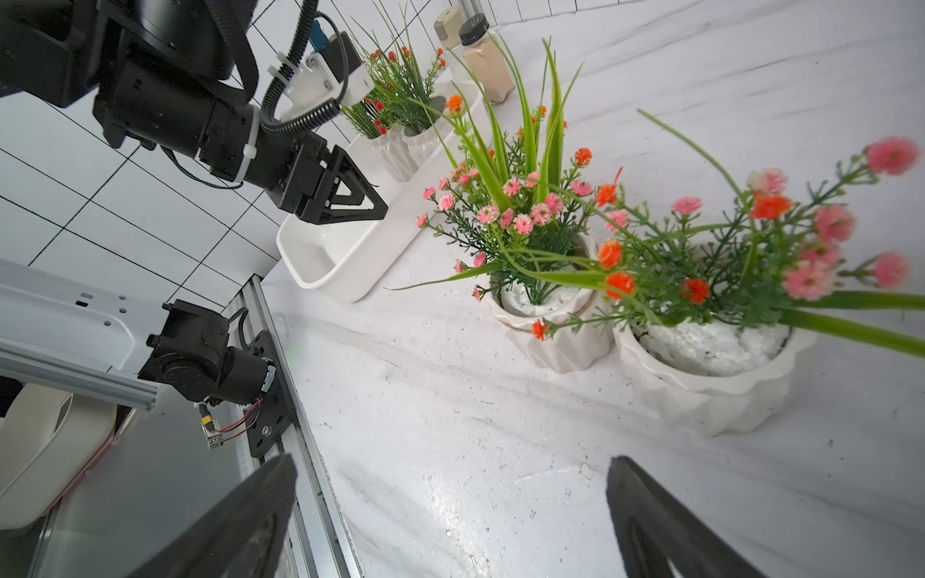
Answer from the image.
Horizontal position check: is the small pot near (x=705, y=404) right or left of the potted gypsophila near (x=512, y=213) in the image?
right
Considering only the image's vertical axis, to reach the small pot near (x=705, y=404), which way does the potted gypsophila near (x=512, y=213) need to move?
down
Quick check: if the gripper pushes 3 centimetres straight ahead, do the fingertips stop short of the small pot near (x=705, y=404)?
Yes.
